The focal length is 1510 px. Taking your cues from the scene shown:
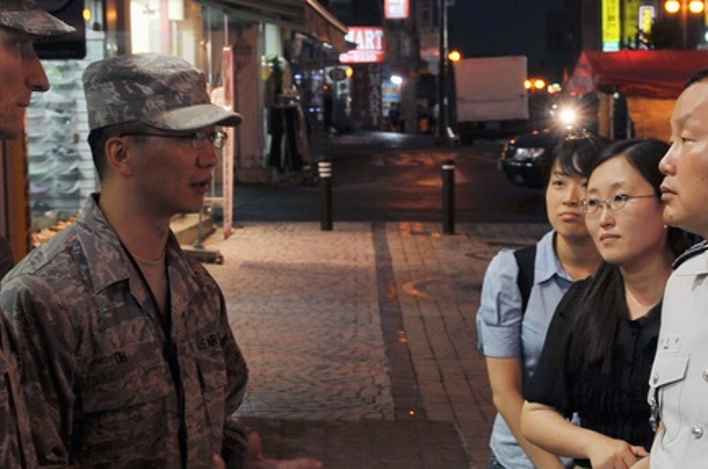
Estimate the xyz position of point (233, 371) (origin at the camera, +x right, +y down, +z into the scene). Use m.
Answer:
(-0.29, 0.33, 3.59)

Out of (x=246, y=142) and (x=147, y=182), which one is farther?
(x=246, y=142)

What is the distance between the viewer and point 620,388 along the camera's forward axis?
367 centimetres

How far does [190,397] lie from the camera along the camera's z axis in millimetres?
3197

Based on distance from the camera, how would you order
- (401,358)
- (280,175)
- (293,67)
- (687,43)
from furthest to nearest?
(687,43) > (293,67) > (280,175) > (401,358)

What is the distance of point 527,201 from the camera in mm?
29726

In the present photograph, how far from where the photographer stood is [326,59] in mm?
64428

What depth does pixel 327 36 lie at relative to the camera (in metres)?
23.4

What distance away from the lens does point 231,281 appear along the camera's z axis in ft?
56.0

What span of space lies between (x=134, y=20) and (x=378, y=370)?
6571 mm

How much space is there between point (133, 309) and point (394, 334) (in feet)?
34.4

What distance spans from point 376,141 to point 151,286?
63.2m

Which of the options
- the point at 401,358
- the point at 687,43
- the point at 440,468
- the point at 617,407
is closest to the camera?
the point at 617,407

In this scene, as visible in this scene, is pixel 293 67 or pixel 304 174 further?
pixel 293 67

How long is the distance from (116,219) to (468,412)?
287 inches

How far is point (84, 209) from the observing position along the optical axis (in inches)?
131

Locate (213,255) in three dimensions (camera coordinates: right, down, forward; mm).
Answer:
(-1721, 265, 18564)

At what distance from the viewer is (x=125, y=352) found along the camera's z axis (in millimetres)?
3107

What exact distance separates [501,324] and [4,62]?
201 centimetres

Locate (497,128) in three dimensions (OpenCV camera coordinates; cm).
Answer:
(605, -444, 6387)

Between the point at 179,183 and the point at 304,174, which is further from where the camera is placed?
the point at 304,174

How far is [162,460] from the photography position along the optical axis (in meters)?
3.14

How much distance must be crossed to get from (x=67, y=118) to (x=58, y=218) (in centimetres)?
89
